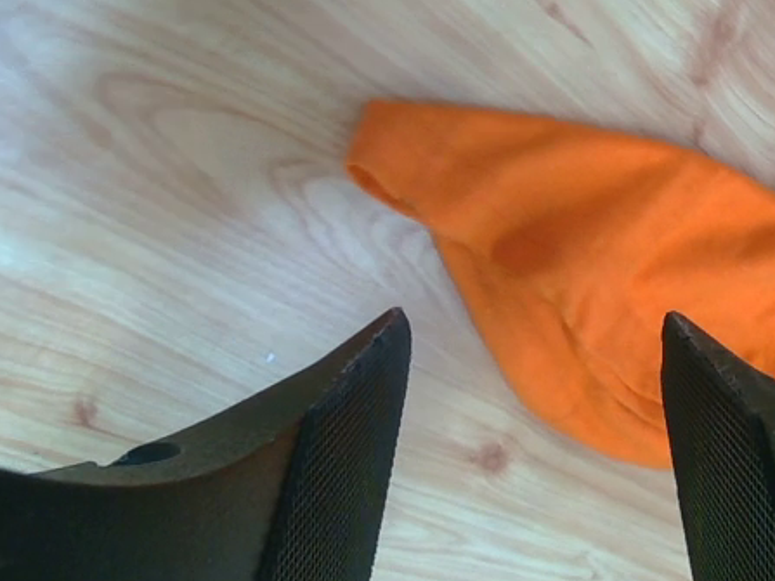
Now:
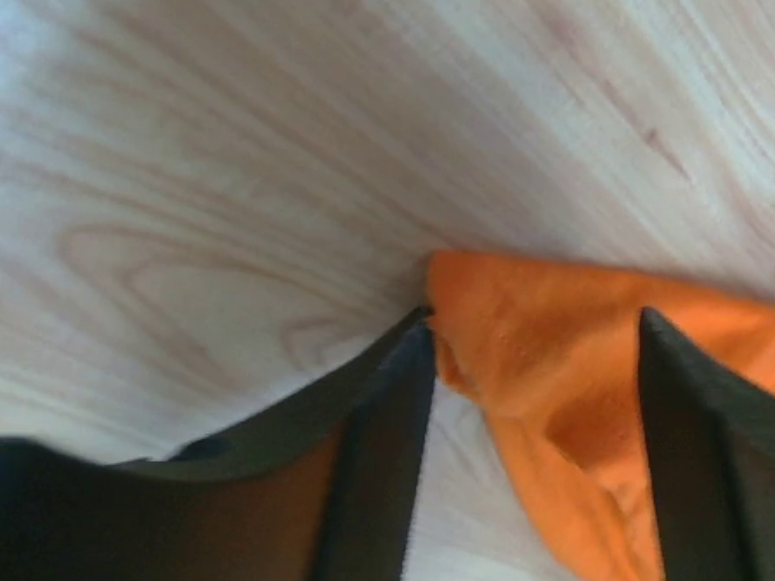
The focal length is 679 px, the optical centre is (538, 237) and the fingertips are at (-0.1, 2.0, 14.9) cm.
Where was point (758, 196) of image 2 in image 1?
[660, 65]
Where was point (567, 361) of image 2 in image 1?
[501, 192]
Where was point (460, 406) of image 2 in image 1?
[408, 227]
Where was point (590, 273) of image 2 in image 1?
[508, 120]
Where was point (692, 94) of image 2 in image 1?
out of view
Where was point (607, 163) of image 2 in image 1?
[518, 32]
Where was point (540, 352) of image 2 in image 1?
[474, 183]
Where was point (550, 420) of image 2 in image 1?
[494, 246]
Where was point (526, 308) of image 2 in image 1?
[457, 147]
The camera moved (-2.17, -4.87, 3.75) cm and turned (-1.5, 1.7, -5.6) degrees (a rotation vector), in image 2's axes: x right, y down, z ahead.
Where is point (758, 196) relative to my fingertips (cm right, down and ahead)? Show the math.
Match in image 1: (660, 65)
Lens distortion: small
Without the rotation = (660, 65) rotated by (1.5, -1.7, 5.6) degrees = (657, 59)
Shift in y = 59 - 196 = -137 px
Pixels from centre = 59 - 237 = -178 px
Depth = (focal length * move down - pixels from centre * move ahead) / shift = (679 * (-4.87) - (-178) * 3.75) / (-137) = (-3306.73 - (-667.5)) / (-137) = -2639.23 / (-137) = 19.3 cm
Right of the camera = (x - centre x) * depth / focal length = (758 - 538) * 19.3 / 679 = 6.3 cm
Down from the camera = (y - centre y) * depth / focal length = (196 - 237) * 19.3 / 679 = -1.2 cm
Offset = (right, down, depth) - fingertips = (6.3, -1.2, 19.3) - (-0.1, 2.0, 14.9) = (6.4, -3.2, 4.4) cm
If I closed now, would that point be between the fingertips? no
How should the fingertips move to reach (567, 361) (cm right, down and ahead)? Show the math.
Match in image 1: (501, 192)
Lens distortion: small
Without the rotation = (501, 192) rotated by (1.5, -1.7, 5.6) degrees = (486, 170)
Shift in y = 170 - 361 = -191 px
Pixels from centre = 170 - 237 = -67 px
Depth = (focal length * move down - pixels from centre * move ahead) / shift = (679 * (-4.87) - (-67) * 3.75) / (-191) = (-3306.73 - (-251.25)) / (-191) = -3055.48 / (-191) = 16.0 cm
Right of the camera = (x - centre x) * depth / focal length = (567 - 538) * 16.0 / 679 = 0.7 cm
Down from the camera = (y - centre y) * depth / focal length = (361 - 237) * 16.0 / 679 = 2.9 cm
Offset = (right, down, depth) - fingertips = (0.7, 2.9, 16.0) - (-0.1, 2.0, 14.9) = (0.8, 0.9, 1.1) cm
If I closed now, would that point be between the fingertips? maybe
